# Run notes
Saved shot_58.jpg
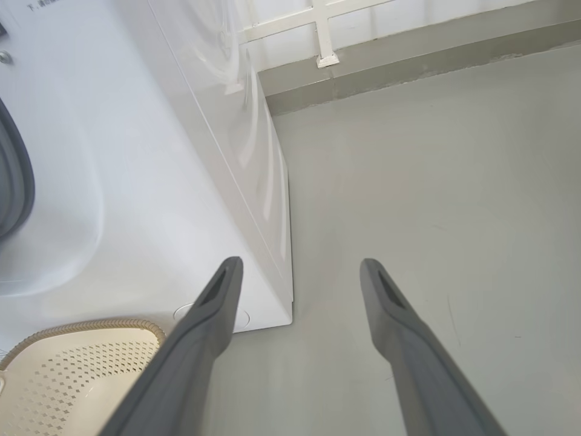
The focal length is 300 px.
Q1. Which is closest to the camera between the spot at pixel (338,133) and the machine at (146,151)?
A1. The machine at (146,151).

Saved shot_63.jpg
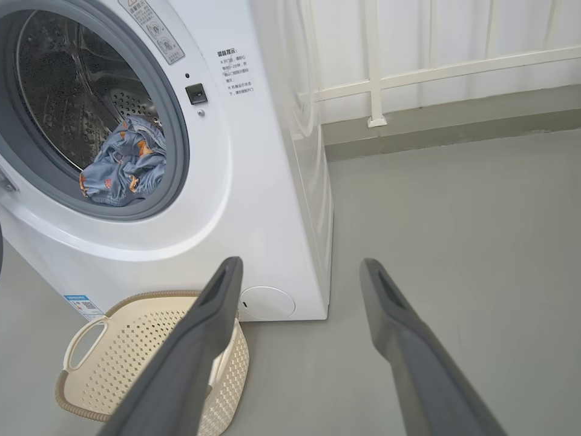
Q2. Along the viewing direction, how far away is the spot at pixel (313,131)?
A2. ~0.597 meters.

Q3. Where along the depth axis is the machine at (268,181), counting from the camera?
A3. ~0.386 meters.

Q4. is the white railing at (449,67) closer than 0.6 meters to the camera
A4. No.

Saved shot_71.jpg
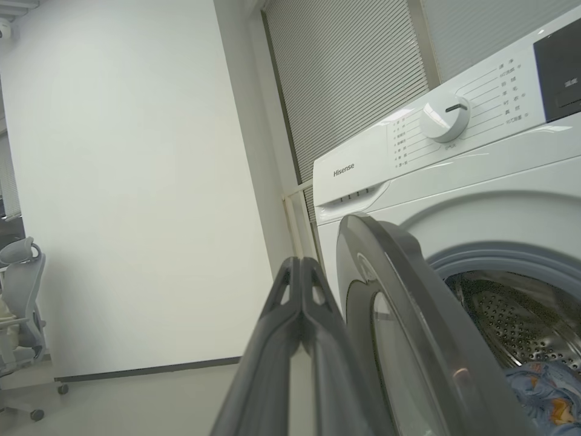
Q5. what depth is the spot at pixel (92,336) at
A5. ~1.989 meters.

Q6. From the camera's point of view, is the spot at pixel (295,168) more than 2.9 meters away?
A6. No.

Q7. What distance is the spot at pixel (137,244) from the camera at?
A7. ~1.811 meters.

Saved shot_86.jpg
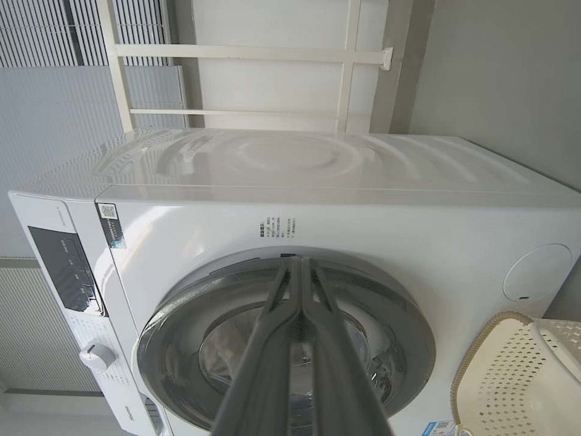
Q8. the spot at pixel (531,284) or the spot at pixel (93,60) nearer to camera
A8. The spot at pixel (531,284).

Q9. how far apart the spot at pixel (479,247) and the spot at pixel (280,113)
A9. ~0.853 meters.

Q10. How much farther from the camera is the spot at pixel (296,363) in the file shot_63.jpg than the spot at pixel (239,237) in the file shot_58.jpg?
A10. 0.210 meters.

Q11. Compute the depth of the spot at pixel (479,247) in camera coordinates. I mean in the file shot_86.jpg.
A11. ~0.338 meters.

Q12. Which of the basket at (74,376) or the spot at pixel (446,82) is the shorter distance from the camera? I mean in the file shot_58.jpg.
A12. The basket at (74,376).

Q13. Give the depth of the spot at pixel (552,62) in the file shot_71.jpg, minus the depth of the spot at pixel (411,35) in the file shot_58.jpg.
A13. -0.684 meters.

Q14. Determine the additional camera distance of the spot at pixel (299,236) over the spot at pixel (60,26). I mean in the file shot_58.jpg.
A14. ~0.398 meters.

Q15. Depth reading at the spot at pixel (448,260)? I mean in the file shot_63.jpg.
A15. ~0.603 meters.

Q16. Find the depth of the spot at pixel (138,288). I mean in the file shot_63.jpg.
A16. ~0.563 meters.

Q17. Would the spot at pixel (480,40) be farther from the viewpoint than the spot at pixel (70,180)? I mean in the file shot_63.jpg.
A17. Yes.

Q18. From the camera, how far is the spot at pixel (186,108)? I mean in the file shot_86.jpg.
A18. ~1.042 meters.

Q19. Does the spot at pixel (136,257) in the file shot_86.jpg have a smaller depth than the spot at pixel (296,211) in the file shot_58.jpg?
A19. Yes.

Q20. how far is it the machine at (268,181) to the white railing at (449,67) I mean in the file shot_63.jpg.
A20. ~0.930 meters.

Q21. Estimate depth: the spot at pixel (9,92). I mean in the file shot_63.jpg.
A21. ~0.421 meters.

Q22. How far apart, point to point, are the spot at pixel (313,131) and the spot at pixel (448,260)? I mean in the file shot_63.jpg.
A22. ~0.382 meters.

